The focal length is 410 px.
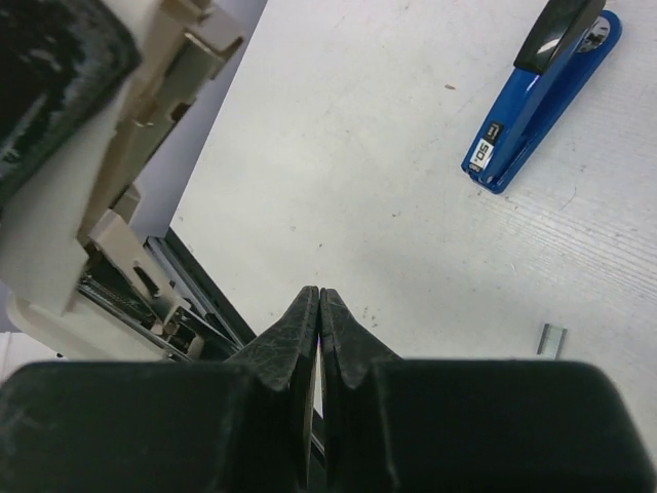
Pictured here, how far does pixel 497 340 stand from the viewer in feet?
1.024

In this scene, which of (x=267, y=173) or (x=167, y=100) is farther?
(x=267, y=173)

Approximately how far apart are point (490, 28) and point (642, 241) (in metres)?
0.228

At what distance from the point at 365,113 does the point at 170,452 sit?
45.1 centimetres

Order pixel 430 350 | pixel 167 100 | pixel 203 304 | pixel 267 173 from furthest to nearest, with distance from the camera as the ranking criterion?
1. pixel 203 304
2. pixel 267 173
3. pixel 430 350
4. pixel 167 100

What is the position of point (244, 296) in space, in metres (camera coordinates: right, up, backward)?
(-0.107, -0.067, -0.533)

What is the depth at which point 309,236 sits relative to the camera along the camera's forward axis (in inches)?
18.58

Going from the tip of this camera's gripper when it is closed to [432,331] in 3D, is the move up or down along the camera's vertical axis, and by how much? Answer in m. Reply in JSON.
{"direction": "down", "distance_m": 0.056}

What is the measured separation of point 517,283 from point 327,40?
38.4 cm

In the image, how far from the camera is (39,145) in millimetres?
63

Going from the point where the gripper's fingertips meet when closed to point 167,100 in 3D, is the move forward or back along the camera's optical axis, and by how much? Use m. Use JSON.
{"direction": "back", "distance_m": 0.071}

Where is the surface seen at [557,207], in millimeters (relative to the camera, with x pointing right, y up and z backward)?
(174, 28, -301)

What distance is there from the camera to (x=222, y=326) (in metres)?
0.557

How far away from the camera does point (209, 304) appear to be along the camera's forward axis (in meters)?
0.585

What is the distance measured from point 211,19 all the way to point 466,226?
0.310m

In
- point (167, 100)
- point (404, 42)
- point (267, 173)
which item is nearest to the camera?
point (167, 100)

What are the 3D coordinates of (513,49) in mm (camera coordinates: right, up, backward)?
(162, 169, -346)

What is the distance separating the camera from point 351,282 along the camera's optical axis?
41.8 centimetres

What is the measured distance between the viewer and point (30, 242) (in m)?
0.088

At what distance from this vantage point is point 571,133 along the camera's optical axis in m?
0.304

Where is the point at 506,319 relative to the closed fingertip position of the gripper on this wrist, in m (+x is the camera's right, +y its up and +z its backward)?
(0.142, -0.039, -0.161)

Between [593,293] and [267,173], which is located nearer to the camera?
[593,293]

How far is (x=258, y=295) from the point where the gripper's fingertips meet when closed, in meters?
0.378

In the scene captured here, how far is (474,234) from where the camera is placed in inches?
13.39

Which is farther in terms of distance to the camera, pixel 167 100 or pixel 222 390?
pixel 167 100

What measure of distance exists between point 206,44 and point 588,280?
0.297m

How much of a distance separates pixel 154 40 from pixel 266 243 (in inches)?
18.18
